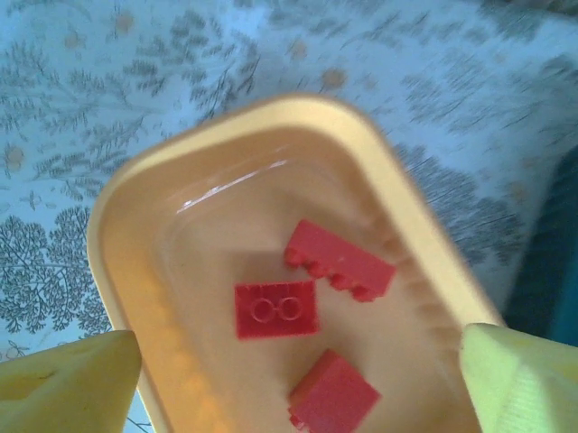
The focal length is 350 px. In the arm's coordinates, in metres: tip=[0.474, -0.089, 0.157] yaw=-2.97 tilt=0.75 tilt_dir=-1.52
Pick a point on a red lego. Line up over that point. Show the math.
Red lego: at (331, 399)
Where the gripper would land: (276, 333)
Error right in the image ≈ 0.029 m
Error up in the image ≈ -0.034 m
Image right, in the arm's axes = (cos(yaw), sin(yaw)) = (cos(-2.97), sin(-2.97)) = (-0.985, -0.171)
Image up, in the arm's axes = (-sin(yaw), cos(yaw)) = (0.171, -0.985)
Move = error right · image right + error up · image up = 0.029 · (-0.985, -0.171) + (-0.034) · (0.171, -0.985) = (-0.034, 0.029) m
New position = tip + move = (0.474, -0.089) + (-0.034, 0.029) = (0.440, -0.060) m
Length of the move = √((-0.034)² + 0.029²) = 0.045 m
Lined up before moving (within 0.02 m)? 0.045 ≥ 0.02, so no
